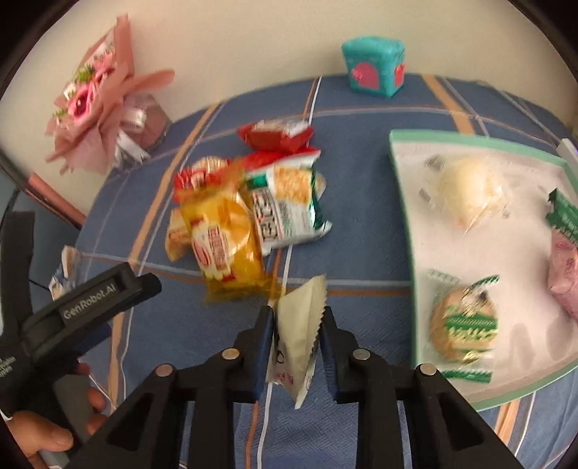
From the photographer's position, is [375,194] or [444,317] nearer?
[444,317]

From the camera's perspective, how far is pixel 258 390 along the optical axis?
67mm

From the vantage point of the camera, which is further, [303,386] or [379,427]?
[303,386]

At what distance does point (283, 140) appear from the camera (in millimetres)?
208

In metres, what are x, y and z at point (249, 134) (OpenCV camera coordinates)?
(-0.051, -0.139, 0.227)

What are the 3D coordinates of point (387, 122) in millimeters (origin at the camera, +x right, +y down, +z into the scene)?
(114, -159, 215)

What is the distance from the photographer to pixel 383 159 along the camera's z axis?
0.197 meters

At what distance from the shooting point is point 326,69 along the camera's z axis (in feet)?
0.996

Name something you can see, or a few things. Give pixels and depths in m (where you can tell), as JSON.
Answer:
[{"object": "pink paper bouquet", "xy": [96, 105]}, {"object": "green-striped wrapper", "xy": [464, 325], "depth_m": 0.105}, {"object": "yellow soft-bread pack", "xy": [226, 238], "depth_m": 0.148}, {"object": "blue checked tablecloth", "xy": [361, 202], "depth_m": 0.187}, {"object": "pink door", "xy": [371, 70], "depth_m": 0.213}]

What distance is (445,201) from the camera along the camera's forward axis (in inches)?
5.05

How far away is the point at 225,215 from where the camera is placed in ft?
0.482

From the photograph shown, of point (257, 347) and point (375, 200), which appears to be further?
point (375, 200)

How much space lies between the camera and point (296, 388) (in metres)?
0.093

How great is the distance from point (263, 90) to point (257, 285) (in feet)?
1.288

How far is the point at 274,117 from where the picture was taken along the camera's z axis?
283 millimetres

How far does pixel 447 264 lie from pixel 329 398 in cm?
13.3

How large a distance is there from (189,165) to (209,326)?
9.84 inches

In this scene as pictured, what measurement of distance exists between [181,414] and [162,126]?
0.570 metres
